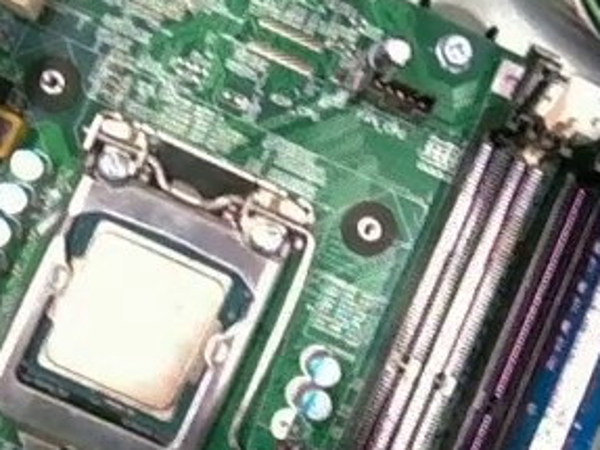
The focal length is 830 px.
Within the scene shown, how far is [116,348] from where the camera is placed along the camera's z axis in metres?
0.169

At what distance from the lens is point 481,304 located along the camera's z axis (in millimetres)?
183

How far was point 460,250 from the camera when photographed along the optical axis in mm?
181

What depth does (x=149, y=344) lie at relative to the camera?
6.71 inches

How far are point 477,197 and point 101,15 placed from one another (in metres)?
0.090

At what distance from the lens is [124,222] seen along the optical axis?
170 mm

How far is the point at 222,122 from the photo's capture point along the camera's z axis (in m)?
0.178

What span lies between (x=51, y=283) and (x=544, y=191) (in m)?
0.107

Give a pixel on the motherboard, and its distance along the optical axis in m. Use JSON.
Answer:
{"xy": [245, 7], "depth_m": 0.179}

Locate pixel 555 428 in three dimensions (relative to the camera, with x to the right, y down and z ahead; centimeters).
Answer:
(4.9, 3.9, 16.7)

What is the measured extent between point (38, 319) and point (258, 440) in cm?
5.3

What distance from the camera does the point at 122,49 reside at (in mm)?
175

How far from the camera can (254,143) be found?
0.588ft

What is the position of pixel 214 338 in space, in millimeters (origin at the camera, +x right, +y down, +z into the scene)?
(-18, 23, 173)

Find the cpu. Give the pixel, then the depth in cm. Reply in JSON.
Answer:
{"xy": [130, 319], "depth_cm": 16.9}
